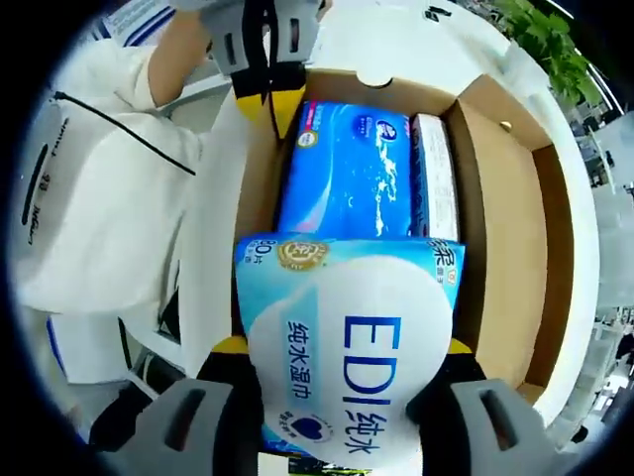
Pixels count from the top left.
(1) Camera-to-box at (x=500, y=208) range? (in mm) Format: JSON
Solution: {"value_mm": 121}
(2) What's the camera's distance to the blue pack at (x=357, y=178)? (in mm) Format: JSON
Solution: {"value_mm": 143}
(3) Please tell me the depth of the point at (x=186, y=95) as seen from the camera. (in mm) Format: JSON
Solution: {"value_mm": 284}
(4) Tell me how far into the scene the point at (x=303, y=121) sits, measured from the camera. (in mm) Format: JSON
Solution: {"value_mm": 148}
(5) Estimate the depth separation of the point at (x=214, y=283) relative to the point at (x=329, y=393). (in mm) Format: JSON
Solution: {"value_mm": 125}
